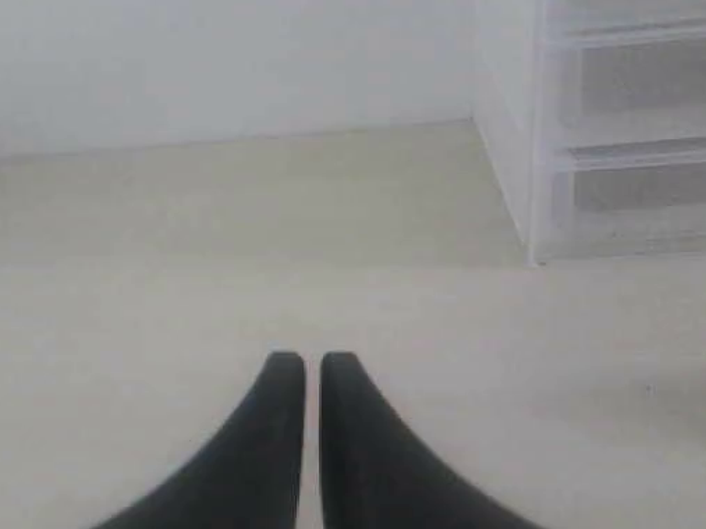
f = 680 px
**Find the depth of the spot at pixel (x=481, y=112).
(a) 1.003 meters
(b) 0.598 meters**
b

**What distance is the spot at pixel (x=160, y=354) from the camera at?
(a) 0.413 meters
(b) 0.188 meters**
a

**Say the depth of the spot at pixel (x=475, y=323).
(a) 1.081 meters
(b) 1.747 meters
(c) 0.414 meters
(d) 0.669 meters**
c

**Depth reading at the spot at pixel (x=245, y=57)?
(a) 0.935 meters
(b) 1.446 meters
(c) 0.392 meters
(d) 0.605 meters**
d

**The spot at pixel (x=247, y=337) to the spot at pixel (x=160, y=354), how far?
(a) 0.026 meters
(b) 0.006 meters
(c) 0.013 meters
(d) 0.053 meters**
d

